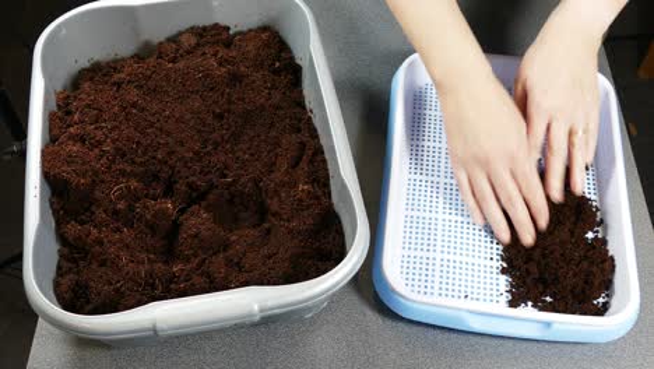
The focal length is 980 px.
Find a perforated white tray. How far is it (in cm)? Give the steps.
Position in the image: (467, 250)
Opposite edges: (386, 164), (629, 326)
Apparent size = √((629 − 386)² + (326 − 164)²) = 292 px
Physical size ≈ 29.0 cm
Distance = focal length × physical size / apparent size = 980 × 29.0 / 292 = 97.3 cm
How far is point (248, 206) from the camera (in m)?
0.957
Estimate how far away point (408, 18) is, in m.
0.968
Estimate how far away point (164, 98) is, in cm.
100.0
